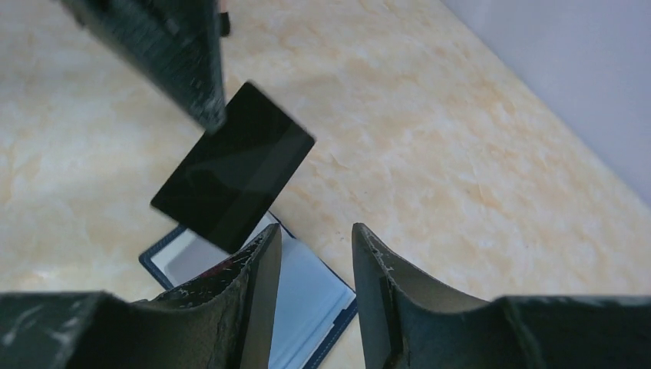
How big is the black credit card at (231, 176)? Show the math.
Actual size ≈ 8.1 cm
Endpoints: (191, 230), (283, 111)
Size in the image = √((283 − 191)² + (230 − 111)²) = 150 px
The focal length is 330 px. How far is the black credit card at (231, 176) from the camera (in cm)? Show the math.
Depth = focal length × actual size ÷ size in the image = 330 × 8.1 ÷ 150 = 17.8 cm
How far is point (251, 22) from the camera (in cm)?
45.0
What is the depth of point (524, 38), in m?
0.530
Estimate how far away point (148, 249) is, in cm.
26.1
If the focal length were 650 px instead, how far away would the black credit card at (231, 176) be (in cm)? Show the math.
Depth = focal length × actual size ÷ size in the image = 650 × 8.1 ÷ 150 = 35.1 cm
